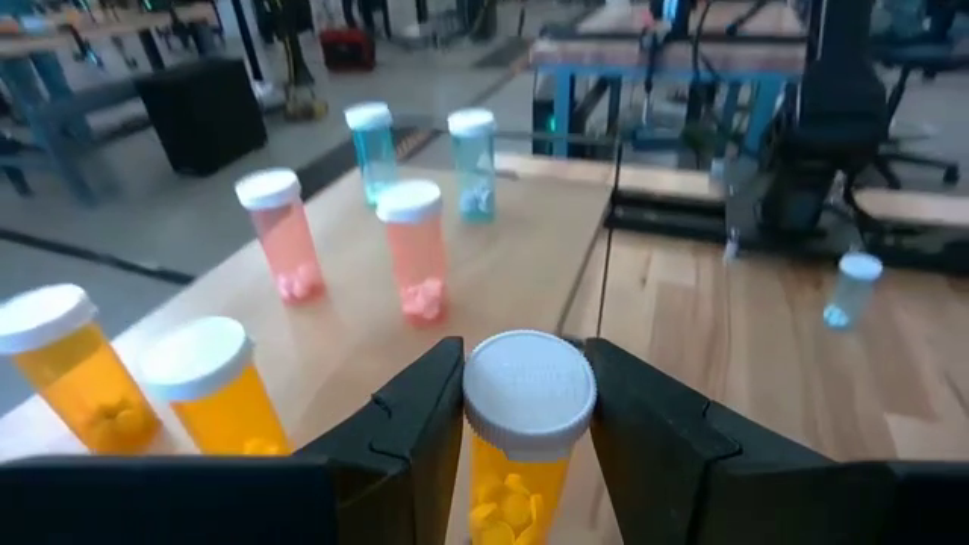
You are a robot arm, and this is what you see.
[request] Using a camera-centered coordinate system with x forward, y left, z up, where is the pink bottle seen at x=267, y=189, in millimetres?
[reply] (218, 98, 39)
